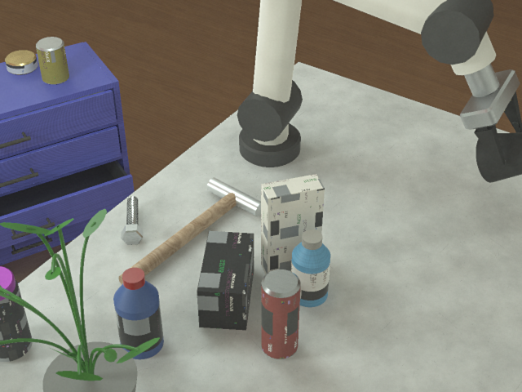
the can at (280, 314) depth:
1.1 m
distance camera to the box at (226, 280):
1.2 m
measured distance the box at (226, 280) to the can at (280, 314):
0.1 m
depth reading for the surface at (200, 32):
3.8 m
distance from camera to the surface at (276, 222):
1.2 m
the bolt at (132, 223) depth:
1.4 m
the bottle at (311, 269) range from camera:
1.2 m
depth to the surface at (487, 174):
1.4 m
